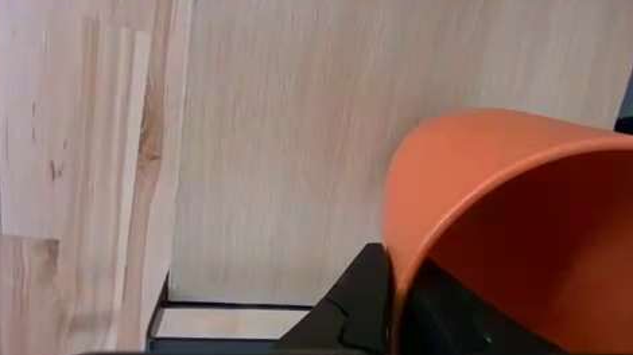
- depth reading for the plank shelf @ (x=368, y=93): 18.1cm
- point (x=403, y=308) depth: 8.5cm
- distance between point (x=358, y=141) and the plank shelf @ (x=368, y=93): 2.1cm
